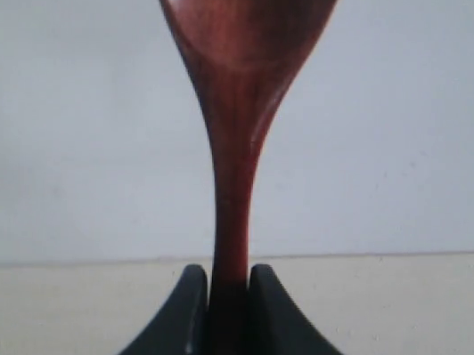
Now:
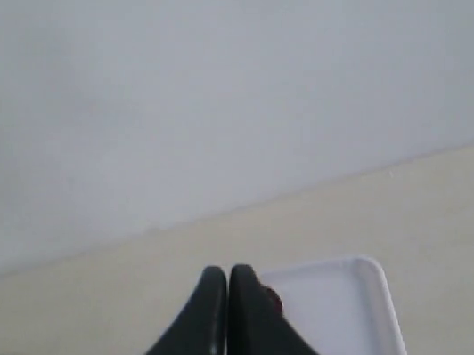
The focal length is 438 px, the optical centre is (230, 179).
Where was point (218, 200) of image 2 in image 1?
[260, 250]
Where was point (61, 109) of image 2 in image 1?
[30, 117]
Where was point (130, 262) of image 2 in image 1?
[126, 321]
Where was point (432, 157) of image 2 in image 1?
out of view
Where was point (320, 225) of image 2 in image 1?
[412, 340]
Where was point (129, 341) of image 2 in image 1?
out of view
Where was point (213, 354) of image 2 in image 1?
on the gripper
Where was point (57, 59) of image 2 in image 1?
[23, 41]
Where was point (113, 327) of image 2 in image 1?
out of view
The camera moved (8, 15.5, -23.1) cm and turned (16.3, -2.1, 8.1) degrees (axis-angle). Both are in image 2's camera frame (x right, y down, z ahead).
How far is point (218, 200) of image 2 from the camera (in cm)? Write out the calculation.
Same point in image 1: (260, 250)
Lens distortion: small
Without the rotation = (260, 250) rotated by (-16.3, 2.1, -8.1) degrees = (300, 381)
Shift in y = 381 - 200 = 181 px
Pixels from centre = 381 - 179 = 202 px
Depth = (focal length * move down - pixels from centre * move ahead) / shift = (438 * 15.5 - 202 * (-23.1)) / 181 = (6789 - (-4666.2)) / 181 = 11455.2 / 181 = 63.3 cm
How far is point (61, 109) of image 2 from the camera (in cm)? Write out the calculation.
Same point in image 1: (30, 117)
Lens distortion: small
Without the rotation = (30, 117) rotated by (-16.3, 2.1, -8.1) degrees = (50, 270)
Shift in y = 270 - 109 = 161 px
Pixels from centre = 270 - 179 = 91 px
Depth = (focal length * move down - pixels from centre * move ahead) / shift = (438 * 15.5 - 91 * (-23.1)) / 161 = (6789 - (-2102.1)) / 161 = 8891.1 / 161 = 55.2 cm
